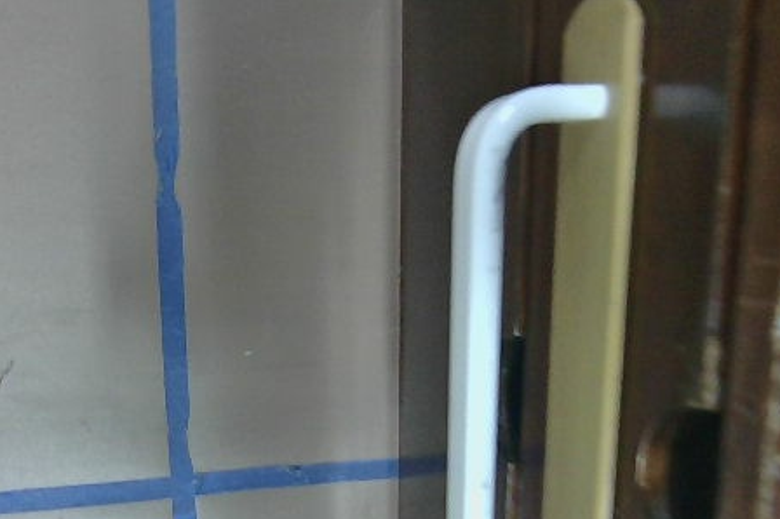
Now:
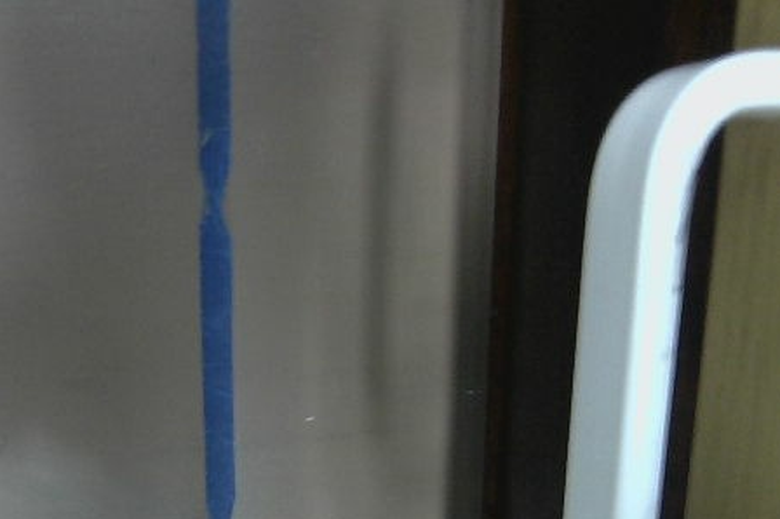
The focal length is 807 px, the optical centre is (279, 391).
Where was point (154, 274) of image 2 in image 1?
[121, 238]
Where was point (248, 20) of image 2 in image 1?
[190, 42]
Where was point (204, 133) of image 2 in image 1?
[157, 129]
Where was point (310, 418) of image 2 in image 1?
[249, 353]
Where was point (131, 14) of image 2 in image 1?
[99, 42]
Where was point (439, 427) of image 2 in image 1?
[358, 363]
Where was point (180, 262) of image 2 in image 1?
[141, 229]
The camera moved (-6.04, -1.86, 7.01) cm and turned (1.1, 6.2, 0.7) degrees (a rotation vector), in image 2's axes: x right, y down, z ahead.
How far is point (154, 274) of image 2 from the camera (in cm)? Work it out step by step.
Same point in image 1: (121, 238)
Lens distortion: small
With the camera's turn undone = (121, 238) rotated by (-1.1, -6.2, -0.7) degrees = (27, 253)
Parallax in x = 27 - 154 = -127 px
Pixels from centre = 27 - 279 = -252 px
Depth = (focal length * move right - pixels from centre * move ahead) / parallax = (807 * (-6.04) - (-252) * 7.01) / (-127) = (-4874.28 - (-1766.52)) / (-127) = -3107.76 / (-127) = 24.5 cm
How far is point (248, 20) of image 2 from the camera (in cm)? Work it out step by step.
Same point in image 1: (190, 42)
Lens distortion: small
With the camera's turn undone = (190, 42) rotated by (-1.1, -6.2, -0.7) degrees = (97, 56)
Parallax in x = 97 - 248 = -151 px
Pixels from centre = 97 - 279 = -182 px
Depth = (focal length * move right - pixels from centre * move ahead) / parallax = (807 * (-6.04) - (-182) * 7.01) / (-151) = (-4874.28 - (-1275.82)) / (-151) = -3598.46 / (-151) = 23.8 cm
